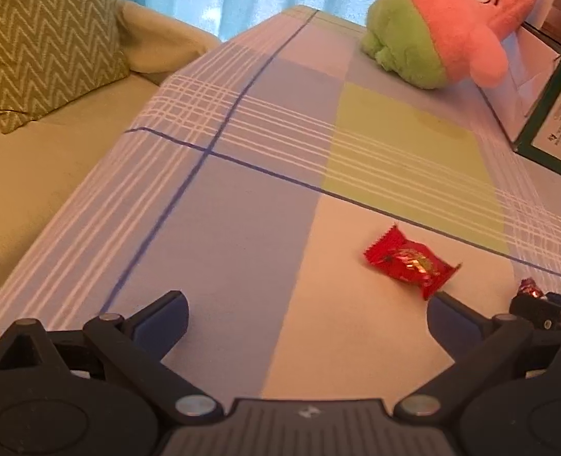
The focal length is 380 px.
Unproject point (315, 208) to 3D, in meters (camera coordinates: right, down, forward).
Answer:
(0.021, -0.011, 0.231)

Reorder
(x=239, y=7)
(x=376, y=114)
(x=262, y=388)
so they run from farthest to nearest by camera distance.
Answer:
(x=239, y=7), (x=376, y=114), (x=262, y=388)

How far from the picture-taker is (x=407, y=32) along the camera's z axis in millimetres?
367

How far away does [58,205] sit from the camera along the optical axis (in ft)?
1.954

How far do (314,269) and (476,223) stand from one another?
14.1 cm

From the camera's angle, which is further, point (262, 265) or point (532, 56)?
point (532, 56)

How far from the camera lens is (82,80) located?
2.520 ft

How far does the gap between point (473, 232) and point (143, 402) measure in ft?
0.822

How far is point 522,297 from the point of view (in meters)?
0.185

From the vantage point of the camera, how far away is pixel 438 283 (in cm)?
19.5

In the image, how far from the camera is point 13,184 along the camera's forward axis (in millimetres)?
592

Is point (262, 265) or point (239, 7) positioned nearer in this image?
point (262, 265)

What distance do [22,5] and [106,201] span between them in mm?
746

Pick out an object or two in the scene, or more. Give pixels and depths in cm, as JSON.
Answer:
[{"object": "bright red candy", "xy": [408, 262], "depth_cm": 20.0}]

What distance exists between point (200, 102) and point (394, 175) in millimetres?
155

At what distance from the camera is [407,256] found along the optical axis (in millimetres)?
203

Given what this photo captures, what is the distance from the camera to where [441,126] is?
0.349 meters

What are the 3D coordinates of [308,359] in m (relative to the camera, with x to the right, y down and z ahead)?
(0.012, 0.059, 0.166)
